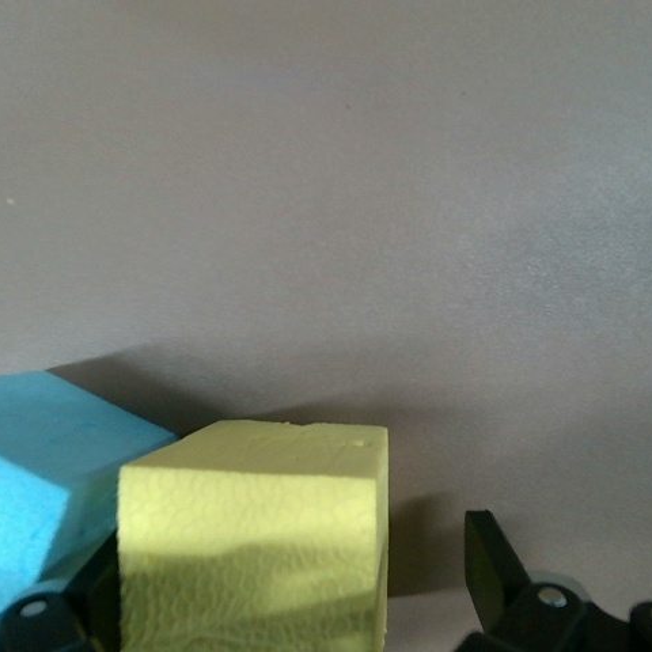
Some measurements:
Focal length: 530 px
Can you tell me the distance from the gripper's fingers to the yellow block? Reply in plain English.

The yellow block is 5 centimeters away.

